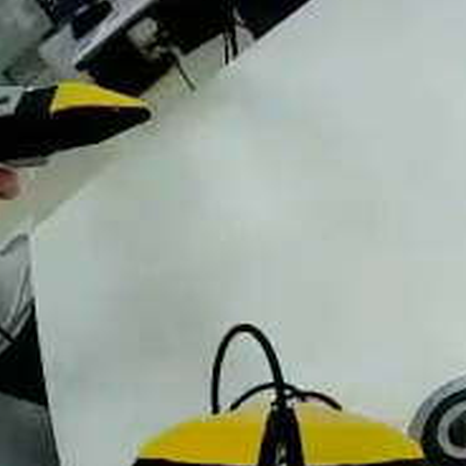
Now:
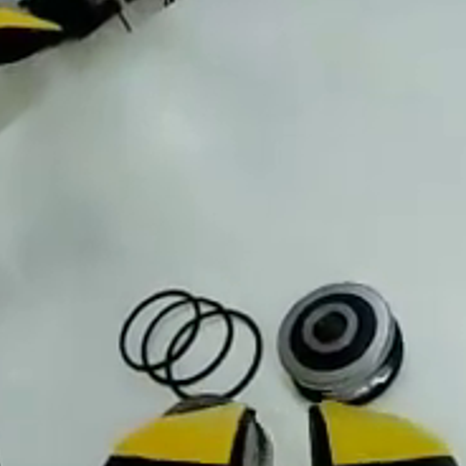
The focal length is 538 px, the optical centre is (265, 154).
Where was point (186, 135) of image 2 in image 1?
[264, 201]
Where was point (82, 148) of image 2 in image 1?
[152, 217]
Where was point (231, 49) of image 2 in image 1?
[303, 104]
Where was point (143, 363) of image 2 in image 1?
hidden
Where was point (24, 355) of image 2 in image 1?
[103, 446]
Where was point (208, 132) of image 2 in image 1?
[289, 197]
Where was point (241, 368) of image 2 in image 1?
out of view
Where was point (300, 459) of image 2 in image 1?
out of view
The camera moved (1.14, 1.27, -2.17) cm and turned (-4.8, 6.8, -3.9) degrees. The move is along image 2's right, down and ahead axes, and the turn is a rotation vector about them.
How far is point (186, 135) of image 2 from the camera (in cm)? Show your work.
Same point in image 1: (264, 201)
Lens distortion: small
Without the rotation = (264, 201) rotated by (4.8, -6.8, 3.9) degrees = (198, 154)
Parallax in y = 154 - 135 = 19 px
Pixels from centre = 154 - 154 = 0 px
Depth = (focal length * move down - pixels from centre * move ahead) / parallax = (538 * 1.27 - 0 * (-2.17)) / 19 = (683.26 - 0) / 19 = 683.26 / 19 = 36.0 cm
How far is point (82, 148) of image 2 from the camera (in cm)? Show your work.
Same point in image 1: (152, 217)
Lens distortion: too large to triangulate
Depth: about 41.9 cm
